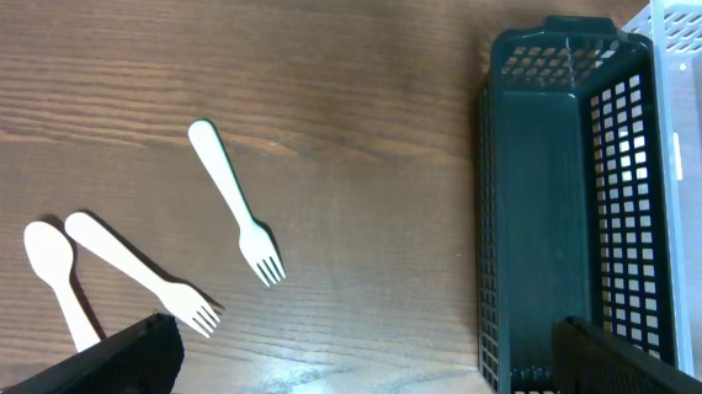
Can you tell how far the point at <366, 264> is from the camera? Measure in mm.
355mm.
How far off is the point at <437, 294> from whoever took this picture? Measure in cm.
The depth is 35.3cm.
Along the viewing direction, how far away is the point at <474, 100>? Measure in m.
The camera is 0.373m from the point at <474, 100>.
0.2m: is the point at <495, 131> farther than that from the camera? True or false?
True.
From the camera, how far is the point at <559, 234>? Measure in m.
About 0.358m.
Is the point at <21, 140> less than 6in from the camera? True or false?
False.
